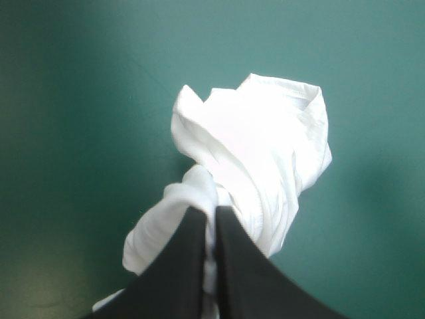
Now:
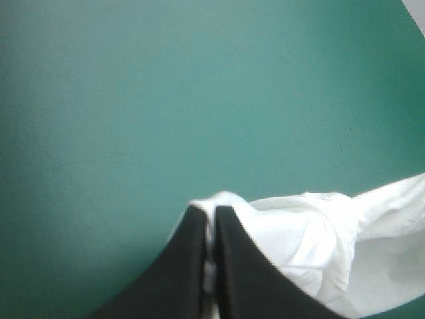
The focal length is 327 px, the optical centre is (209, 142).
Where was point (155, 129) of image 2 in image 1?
[265, 65]
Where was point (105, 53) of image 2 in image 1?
out of view
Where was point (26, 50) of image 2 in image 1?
out of view
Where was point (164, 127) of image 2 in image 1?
[274, 62]
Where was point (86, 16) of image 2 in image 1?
out of view
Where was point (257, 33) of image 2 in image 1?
out of view
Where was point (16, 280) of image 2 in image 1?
[148, 198]
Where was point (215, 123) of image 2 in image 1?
[330, 56]
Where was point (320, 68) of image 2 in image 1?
out of view
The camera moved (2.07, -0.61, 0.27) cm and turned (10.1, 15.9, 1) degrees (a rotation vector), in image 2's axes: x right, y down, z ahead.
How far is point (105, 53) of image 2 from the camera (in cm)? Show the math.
Same point in image 1: out of view, so can't triangulate
Estimated depth: about 43.8 cm
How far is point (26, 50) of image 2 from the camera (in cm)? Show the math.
Same point in image 1: out of view, so can't triangulate
Estimated depth: about 40.2 cm
